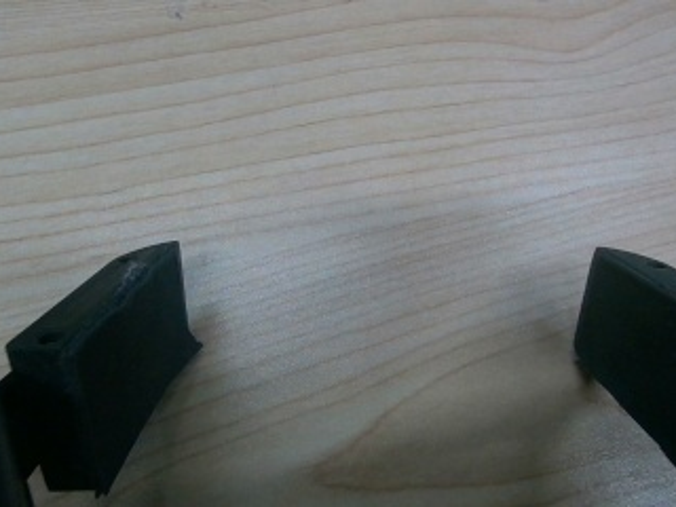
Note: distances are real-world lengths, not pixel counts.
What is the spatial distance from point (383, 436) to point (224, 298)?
46mm

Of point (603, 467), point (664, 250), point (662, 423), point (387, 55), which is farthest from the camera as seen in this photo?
point (387, 55)

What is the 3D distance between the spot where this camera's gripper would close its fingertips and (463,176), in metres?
0.04

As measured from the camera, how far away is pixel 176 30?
0.14 m

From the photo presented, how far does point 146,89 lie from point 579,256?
126mm

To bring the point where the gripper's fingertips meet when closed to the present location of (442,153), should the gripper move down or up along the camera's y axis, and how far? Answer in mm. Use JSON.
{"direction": "up", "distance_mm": 34}

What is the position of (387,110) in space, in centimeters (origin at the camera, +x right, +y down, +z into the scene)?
(1.4, -4.0, 12.9)

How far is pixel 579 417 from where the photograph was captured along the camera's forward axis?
94 mm

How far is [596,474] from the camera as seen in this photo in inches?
3.53

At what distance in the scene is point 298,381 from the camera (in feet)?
0.32

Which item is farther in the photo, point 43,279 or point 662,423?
point 43,279

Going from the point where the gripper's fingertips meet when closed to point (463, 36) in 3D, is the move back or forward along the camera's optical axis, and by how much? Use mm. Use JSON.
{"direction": "forward", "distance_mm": 29}

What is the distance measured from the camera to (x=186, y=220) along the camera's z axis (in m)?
0.12

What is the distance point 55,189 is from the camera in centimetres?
11.9

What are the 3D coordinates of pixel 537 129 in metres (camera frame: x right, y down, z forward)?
(0.055, -0.034, 0.126)

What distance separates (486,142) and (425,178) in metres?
0.02

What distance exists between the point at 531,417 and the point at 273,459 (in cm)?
5.3

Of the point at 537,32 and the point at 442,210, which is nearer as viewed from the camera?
the point at 442,210

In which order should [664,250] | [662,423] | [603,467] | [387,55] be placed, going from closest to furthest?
[662,423] < [603,467] < [664,250] < [387,55]

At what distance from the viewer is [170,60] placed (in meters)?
0.14

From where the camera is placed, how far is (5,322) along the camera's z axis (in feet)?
0.34

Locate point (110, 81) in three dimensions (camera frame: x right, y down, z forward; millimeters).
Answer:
(-67, -51, 135)

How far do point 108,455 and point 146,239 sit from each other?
0.189 ft

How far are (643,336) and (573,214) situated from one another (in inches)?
2.05

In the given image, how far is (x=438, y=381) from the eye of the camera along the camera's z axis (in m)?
0.10

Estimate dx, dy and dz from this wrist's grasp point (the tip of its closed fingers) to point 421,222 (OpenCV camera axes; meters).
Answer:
(0.011, -0.015, 0.000)

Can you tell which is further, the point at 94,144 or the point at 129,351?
the point at 94,144
